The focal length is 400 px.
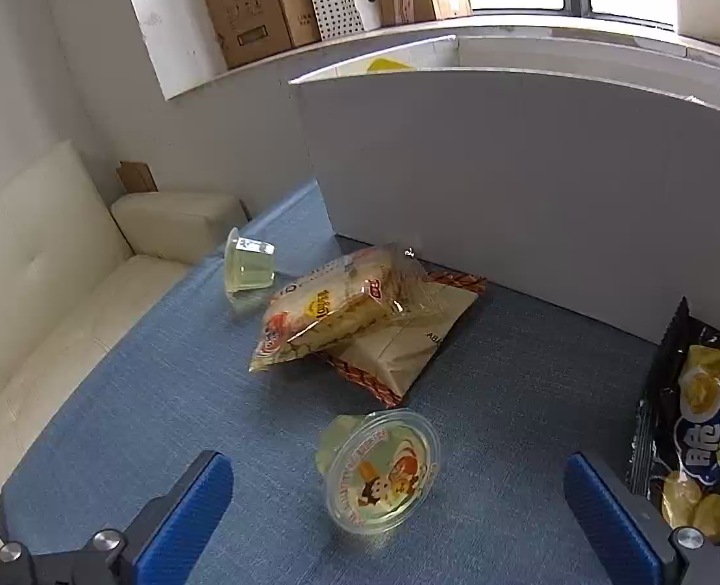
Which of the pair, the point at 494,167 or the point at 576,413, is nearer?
the point at 576,413

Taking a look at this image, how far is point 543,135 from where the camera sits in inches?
5.68

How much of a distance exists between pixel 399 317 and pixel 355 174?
108 millimetres

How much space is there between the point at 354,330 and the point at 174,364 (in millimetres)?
133

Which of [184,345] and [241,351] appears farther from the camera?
[184,345]

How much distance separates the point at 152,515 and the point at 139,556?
0.01 meters

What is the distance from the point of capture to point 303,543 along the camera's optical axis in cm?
13.3

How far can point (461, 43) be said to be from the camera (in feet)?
1.08

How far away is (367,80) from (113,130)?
115.1 centimetres

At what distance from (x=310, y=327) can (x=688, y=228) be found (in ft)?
0.56

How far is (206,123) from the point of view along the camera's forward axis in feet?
2.37

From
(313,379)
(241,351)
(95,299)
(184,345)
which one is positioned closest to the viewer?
(313,379)

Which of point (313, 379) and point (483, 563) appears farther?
point (313, 379)

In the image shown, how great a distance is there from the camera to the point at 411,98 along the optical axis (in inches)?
7.04

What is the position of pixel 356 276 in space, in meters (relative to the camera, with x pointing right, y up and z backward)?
(-0.002, 0.008, -0.198)

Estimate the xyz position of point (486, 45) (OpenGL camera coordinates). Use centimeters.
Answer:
(11.2, 23.9, -31.3)

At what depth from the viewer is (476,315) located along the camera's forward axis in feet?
0.67

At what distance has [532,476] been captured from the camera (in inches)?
5.16

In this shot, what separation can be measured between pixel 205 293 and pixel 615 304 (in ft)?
0.89

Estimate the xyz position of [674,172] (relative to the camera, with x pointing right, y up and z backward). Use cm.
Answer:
(11.5, 5.0, -11.0)

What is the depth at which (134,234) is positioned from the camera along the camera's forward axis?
108.1cm

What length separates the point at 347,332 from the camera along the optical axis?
184 mm

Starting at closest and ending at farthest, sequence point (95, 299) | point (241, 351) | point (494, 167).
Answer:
point (494, 167) < point (241, 351) < point (95, 299)
